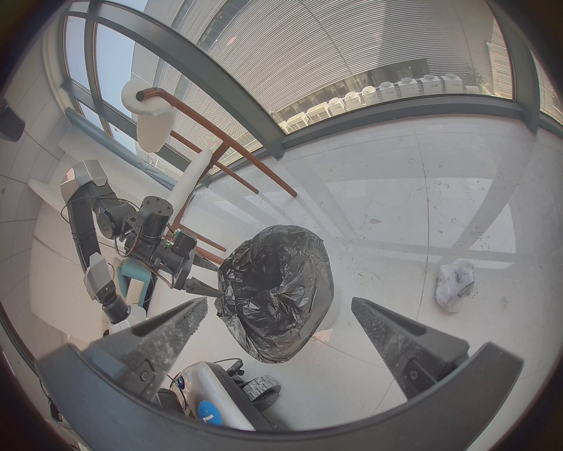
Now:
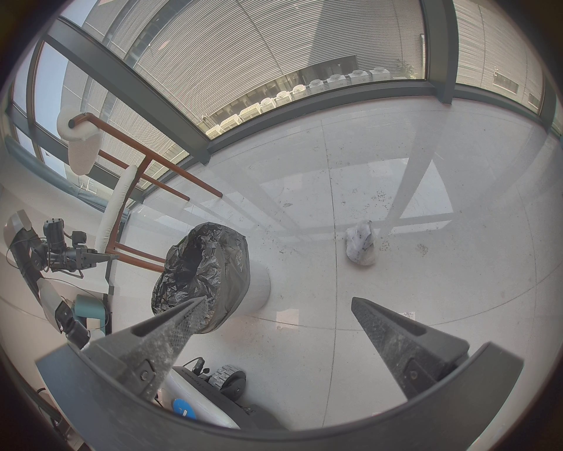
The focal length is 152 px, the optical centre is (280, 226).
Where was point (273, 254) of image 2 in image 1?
[349, 274]
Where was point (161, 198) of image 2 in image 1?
[227, 186]
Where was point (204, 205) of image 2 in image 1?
[274, 202]
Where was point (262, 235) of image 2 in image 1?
[340, 250]
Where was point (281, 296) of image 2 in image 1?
[349, 323]
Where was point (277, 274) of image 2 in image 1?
[350, 298]
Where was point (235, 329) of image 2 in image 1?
hidden
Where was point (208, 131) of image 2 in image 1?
[284, 125]
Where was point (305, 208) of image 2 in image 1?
[396, 229]
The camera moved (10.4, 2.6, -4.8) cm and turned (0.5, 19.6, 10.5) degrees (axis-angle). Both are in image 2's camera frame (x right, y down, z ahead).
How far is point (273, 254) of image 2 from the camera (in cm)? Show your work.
Same point in image 1: (349, 274)
Lens distortion: too large to triangulate
Depth ~ 51.4 cm
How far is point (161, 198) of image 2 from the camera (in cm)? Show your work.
Same point in image 1: (227, 186)
Lens distortion: too large to triangulate
Depth ~ 120.6 cm
